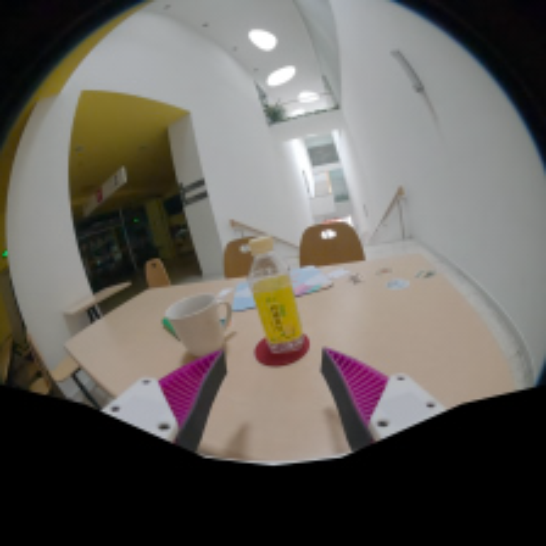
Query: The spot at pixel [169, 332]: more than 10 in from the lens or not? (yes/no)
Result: yes
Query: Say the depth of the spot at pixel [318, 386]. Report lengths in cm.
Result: That's 31.0 cm.
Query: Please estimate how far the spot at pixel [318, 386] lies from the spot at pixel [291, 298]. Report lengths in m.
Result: approx 0.160 m
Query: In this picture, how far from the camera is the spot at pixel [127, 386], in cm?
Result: Roughly 35.2 cm.
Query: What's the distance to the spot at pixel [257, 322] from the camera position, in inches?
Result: Roughly 22.4 in.
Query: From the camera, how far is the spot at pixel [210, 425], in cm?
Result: About 26.0 cm from the camera.
